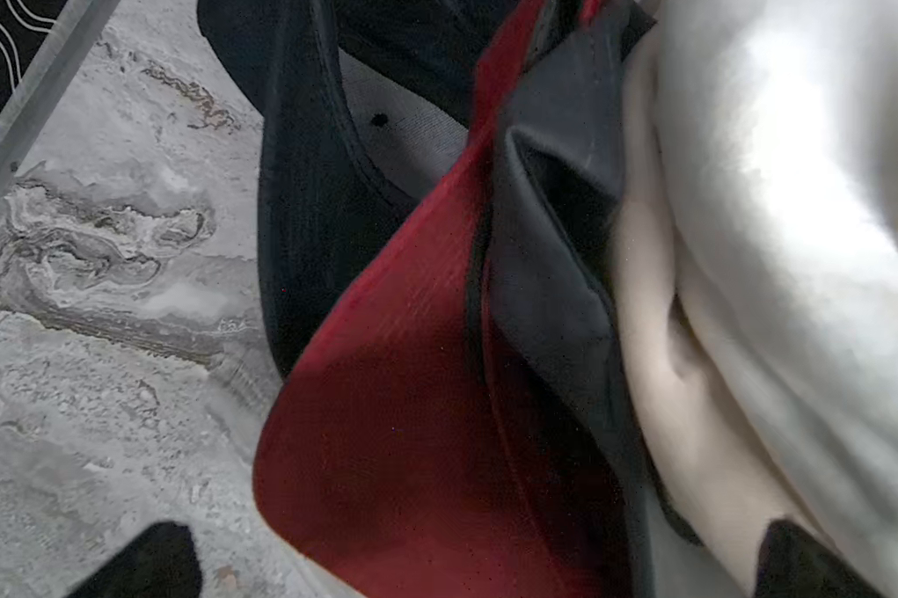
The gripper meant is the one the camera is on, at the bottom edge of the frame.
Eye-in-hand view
Prompt: Would the tool's pointing direction hit within 3.2 cm of the navy cap at (303, 43)? (Y/N)
Response: N.

Prompt: Robot self-check: advance 8 cm in gripper direction; still short of the navy cap at (303, 43)? (Y/N)
Response: Y.

